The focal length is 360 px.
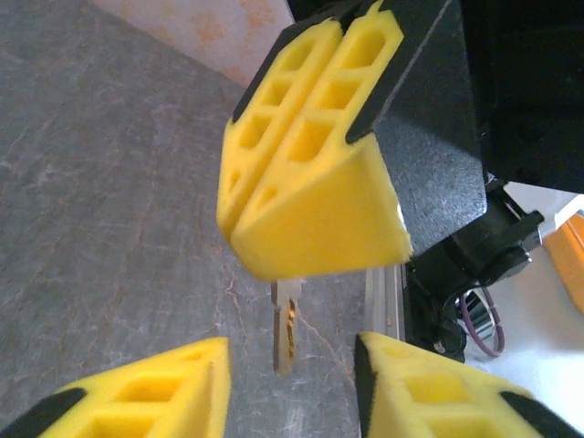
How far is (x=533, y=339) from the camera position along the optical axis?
468mm

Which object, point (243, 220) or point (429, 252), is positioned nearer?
point (243, 220)

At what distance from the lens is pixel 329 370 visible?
1.021ft

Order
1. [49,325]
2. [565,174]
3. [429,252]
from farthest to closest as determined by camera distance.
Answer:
[429,252] > [49,325] > [565,174]

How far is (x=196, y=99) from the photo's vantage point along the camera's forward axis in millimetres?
505

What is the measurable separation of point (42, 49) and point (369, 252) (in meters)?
0.513

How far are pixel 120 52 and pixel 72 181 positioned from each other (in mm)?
270

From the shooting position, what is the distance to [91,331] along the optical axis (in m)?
0.248

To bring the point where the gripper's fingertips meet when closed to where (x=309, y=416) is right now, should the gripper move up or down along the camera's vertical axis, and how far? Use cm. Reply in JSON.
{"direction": "down", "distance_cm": 11.8}

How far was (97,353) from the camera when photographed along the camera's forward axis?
0.241 metres

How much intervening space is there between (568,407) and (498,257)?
0.755ft

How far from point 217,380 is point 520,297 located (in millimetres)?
573

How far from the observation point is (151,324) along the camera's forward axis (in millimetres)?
270

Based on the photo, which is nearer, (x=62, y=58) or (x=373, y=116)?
(x=373, y=116)

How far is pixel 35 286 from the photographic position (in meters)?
0.251

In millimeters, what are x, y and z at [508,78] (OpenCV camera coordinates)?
(58, -37, 93)

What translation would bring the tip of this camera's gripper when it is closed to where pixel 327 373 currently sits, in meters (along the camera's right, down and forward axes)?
(0.033, 0.098, 0.215)

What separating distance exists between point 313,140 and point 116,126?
1.251ft

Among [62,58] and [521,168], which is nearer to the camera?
[521,168]

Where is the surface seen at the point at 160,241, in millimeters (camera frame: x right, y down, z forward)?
(-115, 19, 322)

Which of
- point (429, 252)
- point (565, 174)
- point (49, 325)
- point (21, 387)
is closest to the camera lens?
point (565, 174)

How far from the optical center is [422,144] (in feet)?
0.236

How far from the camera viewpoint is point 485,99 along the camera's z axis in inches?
3.84

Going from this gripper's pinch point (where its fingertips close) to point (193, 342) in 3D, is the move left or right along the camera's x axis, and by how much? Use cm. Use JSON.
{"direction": "left", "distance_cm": 7.3}

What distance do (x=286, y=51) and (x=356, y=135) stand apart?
0.165 feet

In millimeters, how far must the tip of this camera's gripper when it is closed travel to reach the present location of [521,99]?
90

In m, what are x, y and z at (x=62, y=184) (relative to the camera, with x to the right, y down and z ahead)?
(-0.200, -0.031, 0.316)
